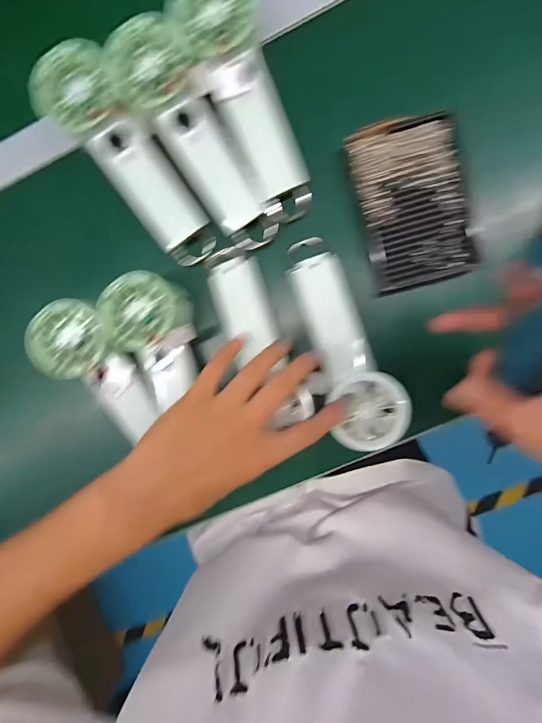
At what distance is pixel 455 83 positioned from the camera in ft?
2.67

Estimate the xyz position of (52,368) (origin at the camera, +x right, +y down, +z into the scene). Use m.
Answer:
(-0.194, 0.006, 0.346)

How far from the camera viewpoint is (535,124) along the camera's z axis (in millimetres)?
753

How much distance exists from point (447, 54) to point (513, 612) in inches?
38.33

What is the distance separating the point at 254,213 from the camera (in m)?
0.36

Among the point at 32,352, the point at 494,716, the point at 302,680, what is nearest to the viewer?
the point at 494,716

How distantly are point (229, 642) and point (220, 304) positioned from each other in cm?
28.2

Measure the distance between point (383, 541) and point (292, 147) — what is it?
382 millimetres

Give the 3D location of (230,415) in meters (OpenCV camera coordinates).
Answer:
(-0.030, 0.040, 0.286)

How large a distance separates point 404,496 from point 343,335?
7.95 inches

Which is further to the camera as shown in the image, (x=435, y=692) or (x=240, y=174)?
(x=240, y=174)

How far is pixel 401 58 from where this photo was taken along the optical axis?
2.717 ft

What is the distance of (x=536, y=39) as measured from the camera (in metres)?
0.69

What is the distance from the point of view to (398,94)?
87.6 centimetres

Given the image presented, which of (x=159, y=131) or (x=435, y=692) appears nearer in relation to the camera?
(x=435, y=692)

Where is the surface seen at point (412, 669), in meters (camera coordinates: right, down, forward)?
(0.093, 0.202, 0.255)

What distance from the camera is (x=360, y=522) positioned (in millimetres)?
413

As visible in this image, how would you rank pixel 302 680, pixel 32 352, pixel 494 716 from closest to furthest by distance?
pixel 494 716, pixel 302 680, pixel 32 352

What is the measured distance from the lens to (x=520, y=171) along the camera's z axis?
804 millimetres

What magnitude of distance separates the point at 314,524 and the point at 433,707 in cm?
20.8

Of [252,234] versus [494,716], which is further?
[252,234]

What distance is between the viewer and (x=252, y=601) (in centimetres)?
34.3

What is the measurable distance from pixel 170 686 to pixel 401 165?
45.3 centimetres
